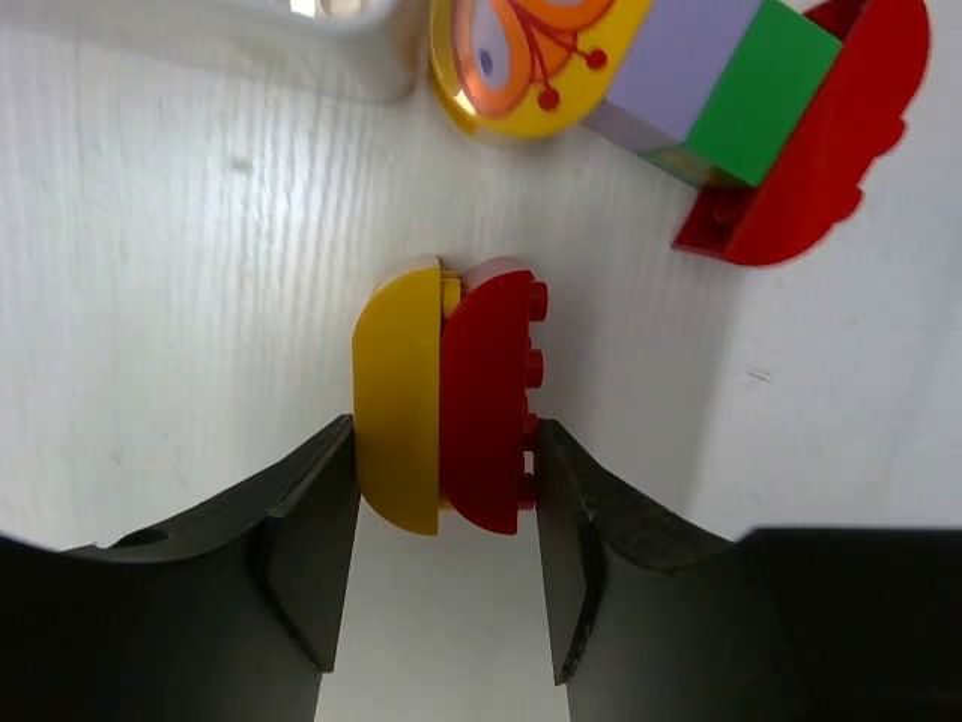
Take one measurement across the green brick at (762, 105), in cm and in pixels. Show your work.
Physical size ≈ 1.9 cm
Endpoints: (718, 81), (795, 123)
Apparent size = √((795 − 718)² + (123 − 81)²) = 88 px
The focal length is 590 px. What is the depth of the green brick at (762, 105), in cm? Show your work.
Depth = focal length × physical size / apparent size = 590 × 1.9 / 88 = 12.7 cm
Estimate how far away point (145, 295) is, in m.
0.156
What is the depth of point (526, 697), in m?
0.197
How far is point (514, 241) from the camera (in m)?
0.156
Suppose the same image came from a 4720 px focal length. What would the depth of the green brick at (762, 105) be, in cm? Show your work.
Depth = focal length × physical size / apparent size = 4720 × 1.9 / 88 = 101.9 cm
